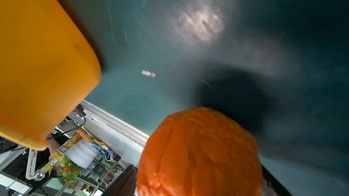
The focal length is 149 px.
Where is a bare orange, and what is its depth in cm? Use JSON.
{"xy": [198, 168], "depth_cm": 6.2}
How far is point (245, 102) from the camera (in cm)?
7.9
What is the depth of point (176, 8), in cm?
6.3
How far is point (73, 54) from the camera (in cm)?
9.7
